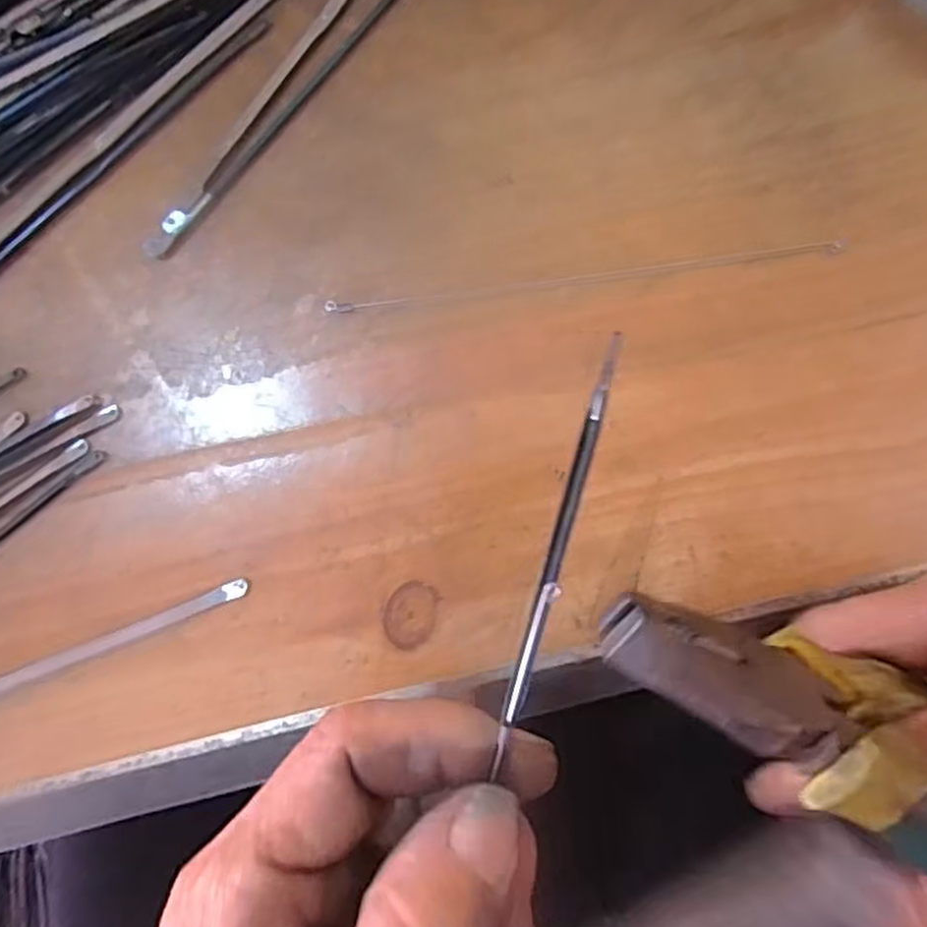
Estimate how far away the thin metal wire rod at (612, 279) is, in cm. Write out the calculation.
Edge pixels: (322, 312), (840, 249)
True span ≈ 17.1 cm
Span in pixels = √((840 − 322)² + (312 − 249)²) = 522 px
Focal length ≈ 730 px
Depth = focal length × true span / span in pixels = 730 × 17.1 / 522 = 23.9 cm
